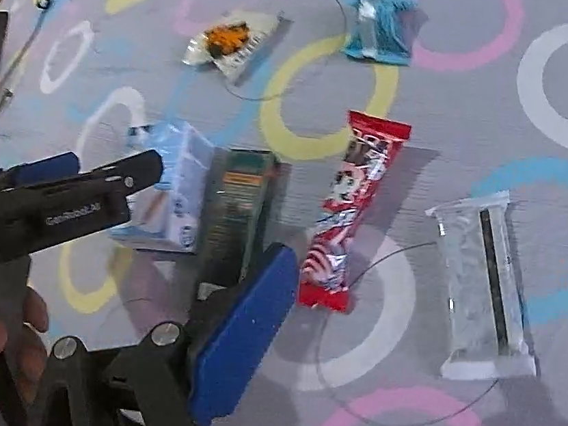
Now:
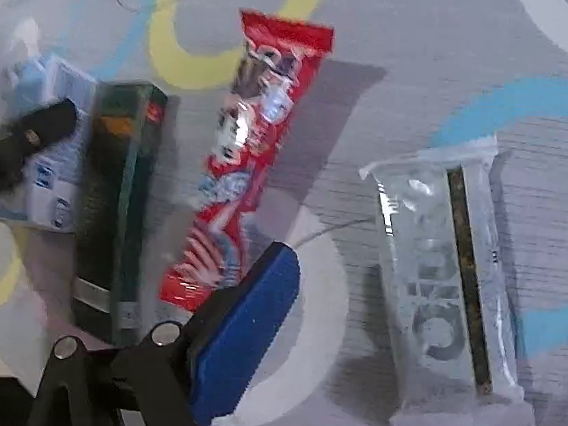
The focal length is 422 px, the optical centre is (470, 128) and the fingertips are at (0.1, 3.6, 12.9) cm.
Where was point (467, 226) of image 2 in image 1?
[492, 243]
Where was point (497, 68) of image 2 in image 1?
[509, 151]
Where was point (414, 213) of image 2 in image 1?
[460, 234]
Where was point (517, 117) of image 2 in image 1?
[522, 181]
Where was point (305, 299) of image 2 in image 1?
[384, 293]
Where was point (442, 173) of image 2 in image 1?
[476, 212]
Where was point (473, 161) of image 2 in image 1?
[495, 206]
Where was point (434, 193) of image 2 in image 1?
[471, 223]
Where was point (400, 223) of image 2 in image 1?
[451, 240]
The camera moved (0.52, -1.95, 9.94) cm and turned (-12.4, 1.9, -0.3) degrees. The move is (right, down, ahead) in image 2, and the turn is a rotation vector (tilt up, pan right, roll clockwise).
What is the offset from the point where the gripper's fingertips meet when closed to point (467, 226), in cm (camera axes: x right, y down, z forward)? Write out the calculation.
Same point in image 1: (492, 243)
Lens distortion: small
Without the rotation = (492, 243) rotated by (12.4, -1.9, 0.3) degrees = (477, 149)
Parallax in y = 149 - 226 = -77 px
Pixels from centre = 149 - 128 = 21 px
Depth = (focal length * move down - pixels from centre * move ahead) / parallax = (422 * (-1.95) - 21 * 9.94) / (-77) = (-822.9 - 208.74) / (-77) = -1031.64 / (-77) = 13.4 cm
Right of the camera = (x - centre x) * depth / focal length = (467 - 470) * 13.4 / 422 = -0.1 cm
Down from the camera = (y - centre y) * depth / focal length = (226 - 128) * 13.4 / 422 = 3.1 cm
Offset = (right, down, depth) - fingertips = (-0.1, 3.1, 13.4) - (0.1, 3.6, 12.9) = (-0.2, -0.5, 0.5) cm
Between the fingers? maybe
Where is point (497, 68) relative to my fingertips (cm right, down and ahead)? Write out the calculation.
Same point in image 1: (509, 151)
Lens distortion: too large to triangulate
Estimated depth ~ 16.5 cm
Right of the camera = (x - centre x) * depth / focal length = (497 - 470) * 16.5 / 422 = 1.1 cm
Down from the camera = (y - centre y) * depth / focal length = (68 - 128) * 16.5 / 422 = -2.3 cm
Offset = (right, down, depth) - fingertips = (1.1, -2.3, 16.5) - (0.1, 3.6, 12.9) = (1.0, -5.9, 3.6) cm
Between the fingers? no
